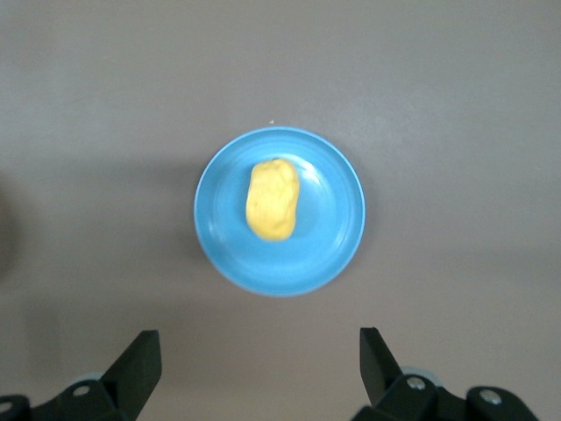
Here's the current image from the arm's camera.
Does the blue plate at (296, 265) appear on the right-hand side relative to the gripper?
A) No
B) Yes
B)
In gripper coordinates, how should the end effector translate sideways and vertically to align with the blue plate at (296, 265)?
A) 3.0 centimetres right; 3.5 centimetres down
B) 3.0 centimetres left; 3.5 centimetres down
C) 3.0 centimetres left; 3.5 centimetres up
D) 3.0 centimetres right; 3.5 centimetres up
A)
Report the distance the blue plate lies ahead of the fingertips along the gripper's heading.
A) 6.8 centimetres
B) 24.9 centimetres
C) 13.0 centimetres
B)
